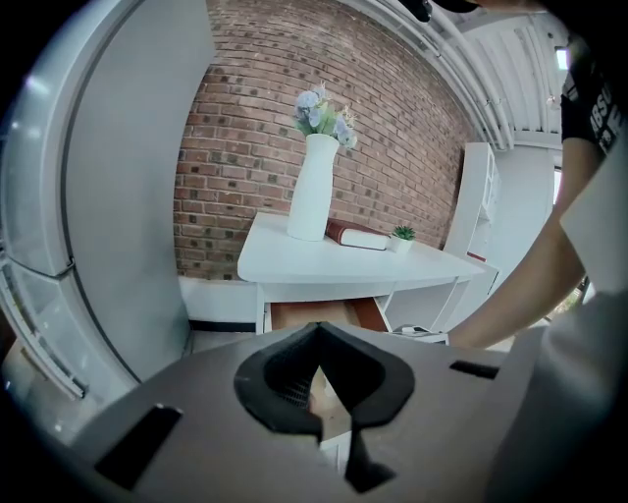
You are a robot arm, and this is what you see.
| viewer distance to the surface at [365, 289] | 0.31 m |
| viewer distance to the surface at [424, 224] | 1.13 m |
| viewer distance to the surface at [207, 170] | 0.54 m |
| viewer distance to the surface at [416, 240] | 1.16 m |
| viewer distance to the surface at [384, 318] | 0.34 m |
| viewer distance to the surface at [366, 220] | 0.91 m |
